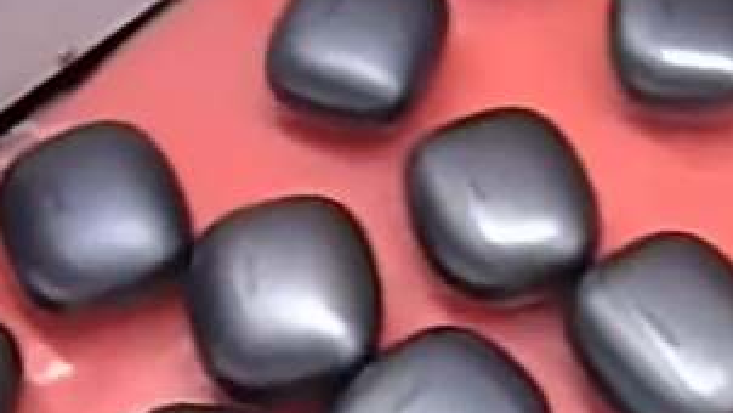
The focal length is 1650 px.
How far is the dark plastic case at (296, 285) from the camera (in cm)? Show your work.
Edges: (279, 198), (278, 397)
Physical size ≈ 5.4 cm
Size in the image = sqrt((279 - 278)^2 + (397 - 198)^2) = 199 px
Distance from the camera = focal length * physical size / size in the image = 1650 * 5.4 / 199 = 44.8 cm
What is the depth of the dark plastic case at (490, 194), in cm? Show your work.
Edges: (407, 208), (598, 208)
Physical size ≈ 5.4 cm
Size in the image = 598 - 407 = 191 px
Distance from the camera = focal length * physical size / size in the image = 1650 * 5.4 / 191 = 46.6 cm
